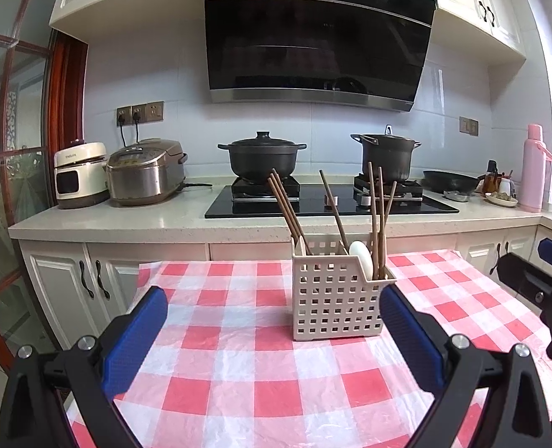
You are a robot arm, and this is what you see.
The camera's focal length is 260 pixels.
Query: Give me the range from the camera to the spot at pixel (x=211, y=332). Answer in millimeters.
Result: 382 mm.
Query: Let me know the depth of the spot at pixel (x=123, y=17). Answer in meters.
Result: 0.829 m.
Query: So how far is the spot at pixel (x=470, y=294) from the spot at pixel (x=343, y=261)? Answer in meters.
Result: 0.370 m.
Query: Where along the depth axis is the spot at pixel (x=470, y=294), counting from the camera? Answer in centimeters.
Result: 42.9 cm.
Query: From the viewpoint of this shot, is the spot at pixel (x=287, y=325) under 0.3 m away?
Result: Nope.
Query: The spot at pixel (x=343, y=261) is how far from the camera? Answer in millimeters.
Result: 317 mm.
